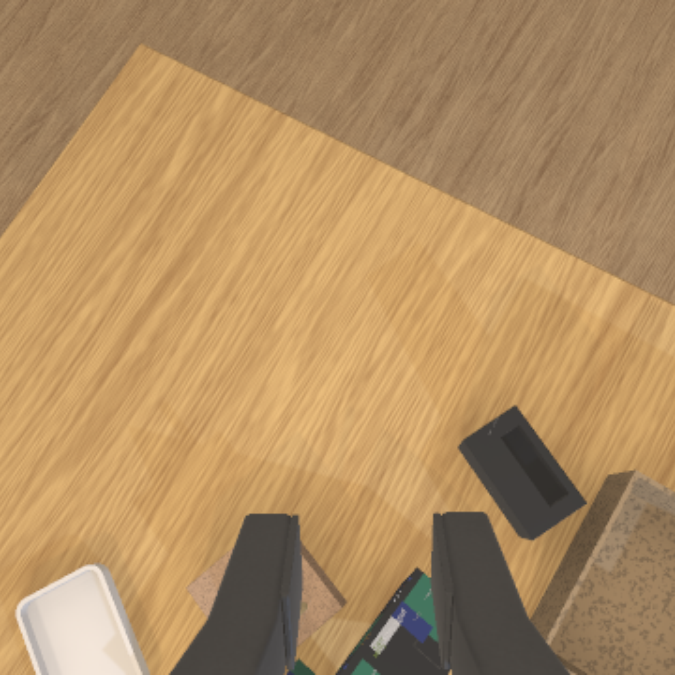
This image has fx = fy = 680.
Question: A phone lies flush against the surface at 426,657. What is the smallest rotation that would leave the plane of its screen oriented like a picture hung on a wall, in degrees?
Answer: 59 degrees

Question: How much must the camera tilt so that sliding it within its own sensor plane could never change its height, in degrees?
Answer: 15 degrees

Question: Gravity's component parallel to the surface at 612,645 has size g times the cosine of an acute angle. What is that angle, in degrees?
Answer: 90 degrees

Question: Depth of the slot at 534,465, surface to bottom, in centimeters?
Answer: 1 cm

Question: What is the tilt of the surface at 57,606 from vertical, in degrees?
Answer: 90 degrees

